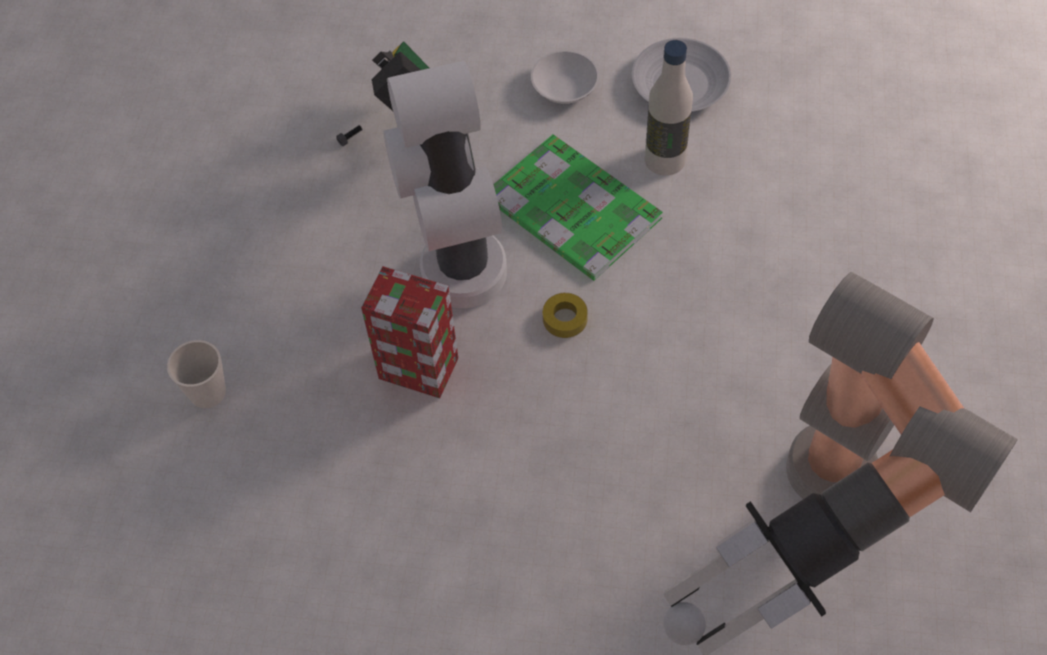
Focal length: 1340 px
[INFO] range to the bolt seen at x=348, y=135 (m): 1.98
[INFO] the book seen at x=574, y=206 depth (from camera) (m): 1.90
[INFO] the spot at x=267, y=273 depth (from camera) (m): 1.87
